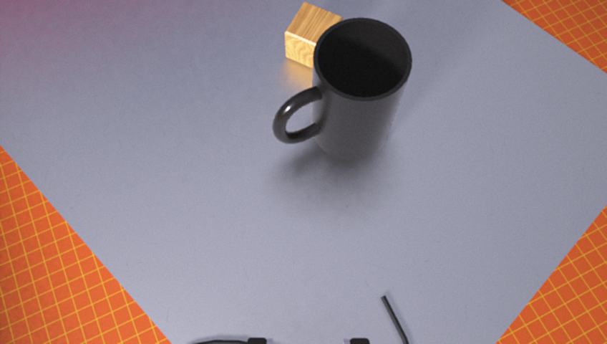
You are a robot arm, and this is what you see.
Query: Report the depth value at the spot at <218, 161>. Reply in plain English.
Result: The camera sees the spot at <218, 161> at a depth of 16.1 inches.
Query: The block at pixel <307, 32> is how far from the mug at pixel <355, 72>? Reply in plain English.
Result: The actual distance between the mug at pixel <355, 72> and the block at pixel <307, 32> is close to 2.1 inches.
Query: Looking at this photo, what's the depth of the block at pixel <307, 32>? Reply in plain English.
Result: In this image, the depth of the block at pixel <307, 32> is roughly 16.2 inches.
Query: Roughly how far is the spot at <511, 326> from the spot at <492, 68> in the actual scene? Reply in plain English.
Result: Taking depth into account, the spot at <511, 326> and the spot at <492, 68> are 8.6 inches apart.
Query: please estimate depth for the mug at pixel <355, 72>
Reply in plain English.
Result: The estimated depth of the mug at pixel <355, 72> from the camera is 15.8 inches.
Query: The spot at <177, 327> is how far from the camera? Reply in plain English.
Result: From the lens, the spot at <177, 327> is about 14.2 inches away.
